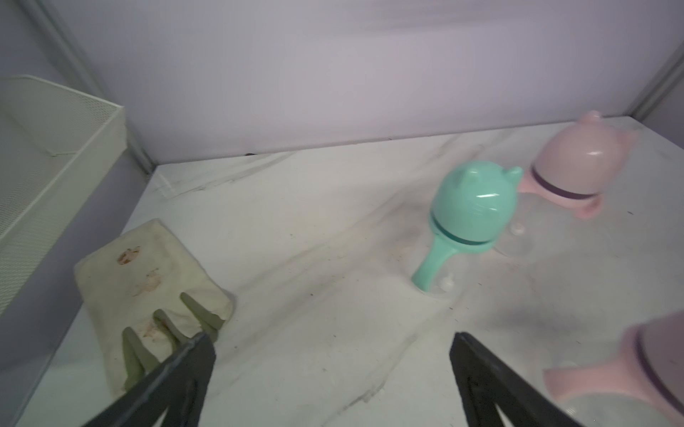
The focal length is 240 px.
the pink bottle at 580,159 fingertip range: 12 in
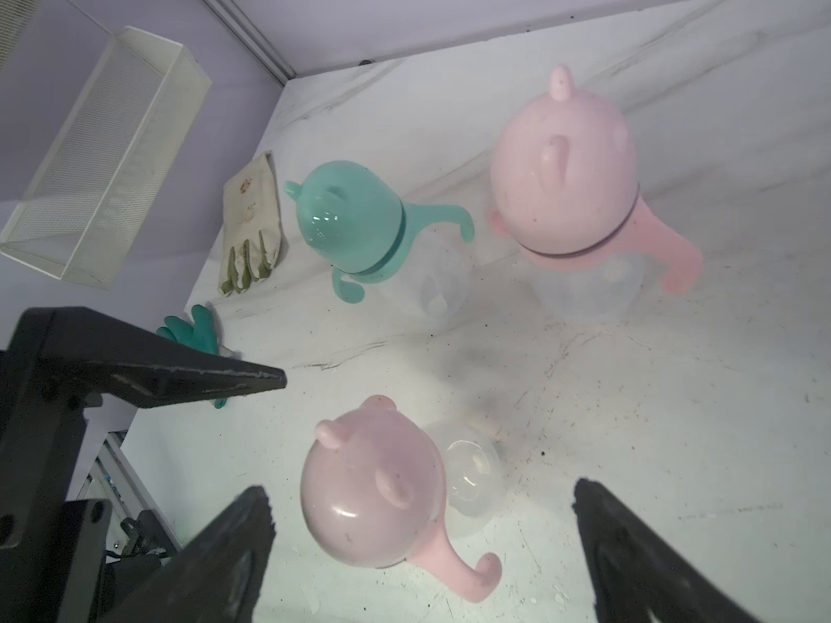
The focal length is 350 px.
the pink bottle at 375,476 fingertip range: 2 in
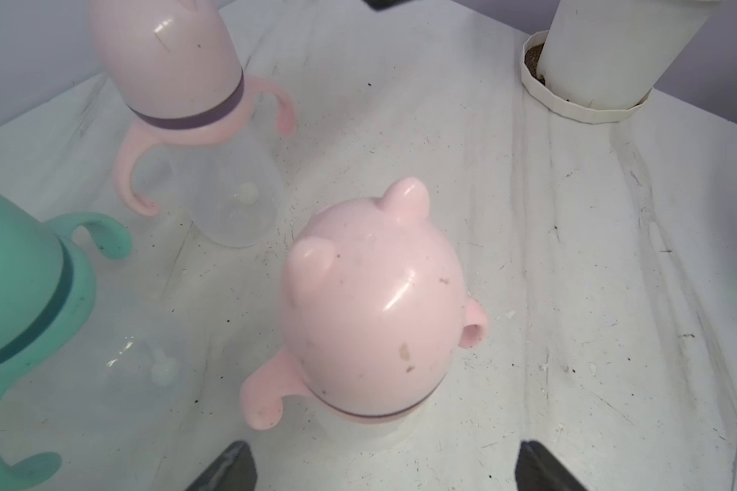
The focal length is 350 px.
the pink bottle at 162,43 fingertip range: 8 in
